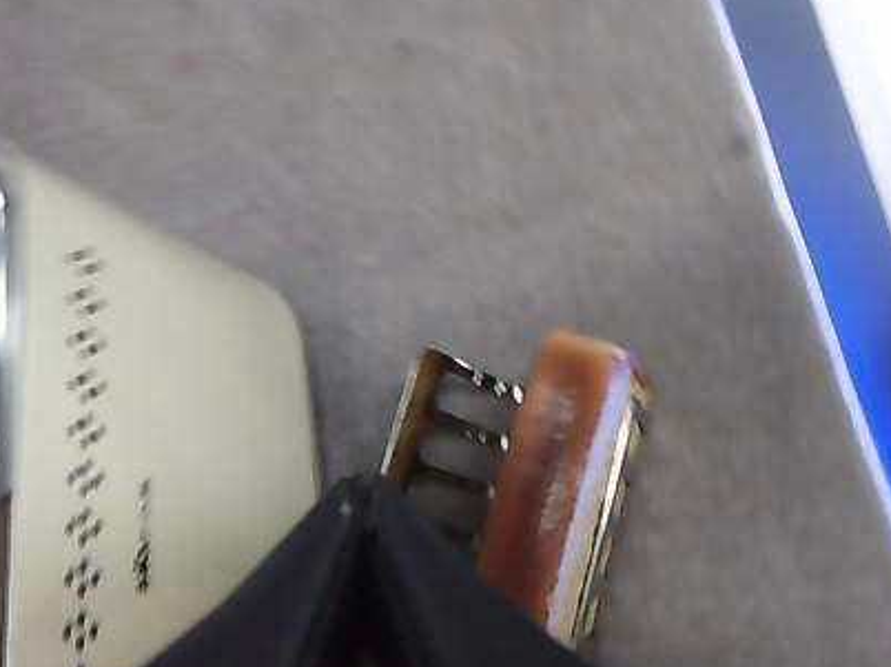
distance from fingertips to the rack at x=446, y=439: 0.248 metres.
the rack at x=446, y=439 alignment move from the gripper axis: 0.030 metres right and 0.104 metres down.
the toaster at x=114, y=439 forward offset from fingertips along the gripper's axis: 0.161 metres.
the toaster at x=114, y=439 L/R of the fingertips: Left.
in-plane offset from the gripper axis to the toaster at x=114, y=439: 0.075 metres left and 0.071 metres down.
